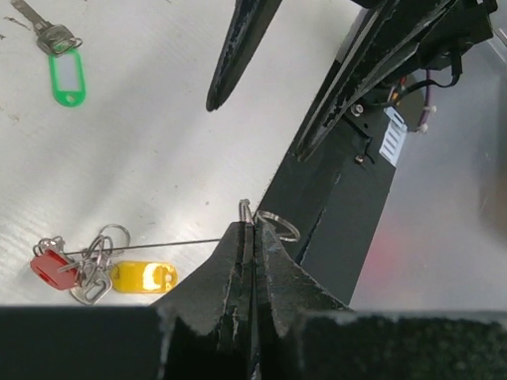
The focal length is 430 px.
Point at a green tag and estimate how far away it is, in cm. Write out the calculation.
Location: (65, 65)
Edge pixels: (63, 53), (71, 106)
Span in pixels = √((71 − 63)² + (106 − 53)²) = 54 px
True span ≈ 4.1 cm
Depth = focal length × true span ÷ span in pixels = 430 × 4.1 ÷ 54 = 32.6 cm
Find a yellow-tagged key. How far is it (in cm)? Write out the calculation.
Location: (140, 278)
Edge pixels: (110, 277), (177, 277)
Span in pixels = 177 − 110 = 67 px
True span ≈ 4.6 cm
Depth = focal length × true span ÷ span in pixels = 430 × 4.6 ÷ 67 = 29.5 cm
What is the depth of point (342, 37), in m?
0.50
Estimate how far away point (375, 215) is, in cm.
45.3
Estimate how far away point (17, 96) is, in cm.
29.3
